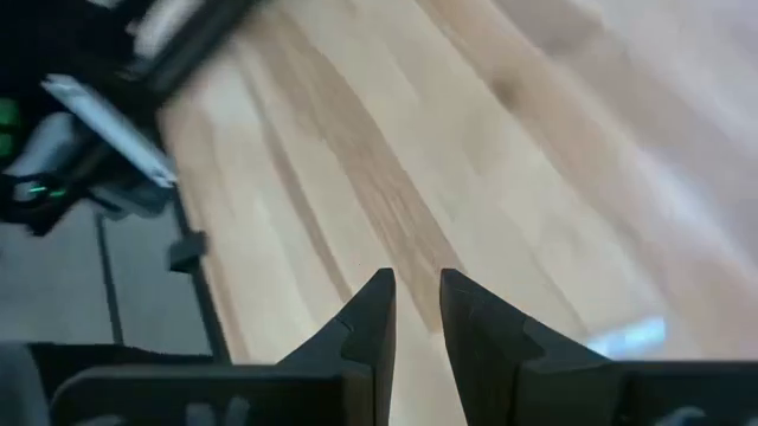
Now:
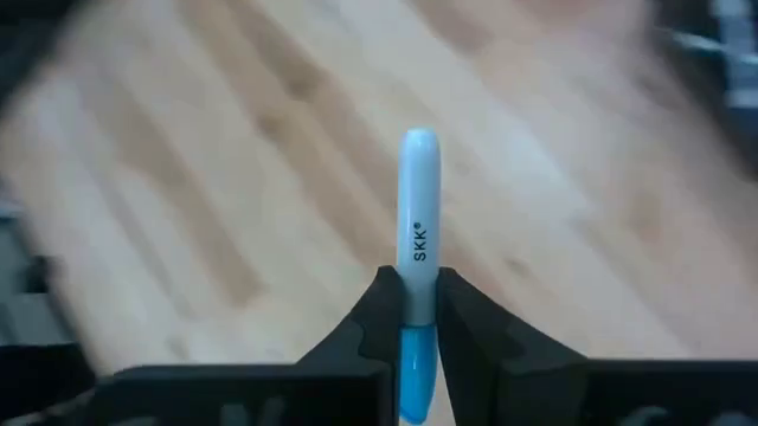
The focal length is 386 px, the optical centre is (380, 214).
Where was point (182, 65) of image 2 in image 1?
[396, 29]
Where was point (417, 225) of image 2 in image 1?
moved
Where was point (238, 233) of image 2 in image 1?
[450, 223]
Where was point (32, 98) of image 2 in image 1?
[222, 72]
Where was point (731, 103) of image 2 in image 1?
out of view
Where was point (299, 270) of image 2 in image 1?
[542, 280]
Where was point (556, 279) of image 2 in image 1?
out of view
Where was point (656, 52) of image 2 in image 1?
out of view
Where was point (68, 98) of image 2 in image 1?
[257, 70]
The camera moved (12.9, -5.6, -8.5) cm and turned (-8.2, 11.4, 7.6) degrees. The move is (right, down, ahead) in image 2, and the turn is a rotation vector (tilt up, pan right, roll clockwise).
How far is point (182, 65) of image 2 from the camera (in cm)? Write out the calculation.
Match in image 1: (396, 29)
Lens distortion: small
With the camera's turn undone = (396, 29) rotated by (8.2, -11.4, -7.6) degrees = (285, -44)
Parallax in y = -44 − 65 = -109 px
Pixels from centre = -44 − 214 = -258 px
Depth = (focal length × move down − pixels from centre × move ahead) ÷ parallax = (386 × (-5.6) − (-258) × (-8.5)) ÷ (-109) = (-2161.6 − 2193) ÷ (-109) = -4354.6 ÷ (-109) = 40.0 cm
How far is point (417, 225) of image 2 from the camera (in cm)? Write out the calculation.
Match in image 1: it moved, so can't triangulate
Estimated depth ≈ 9.3 cm
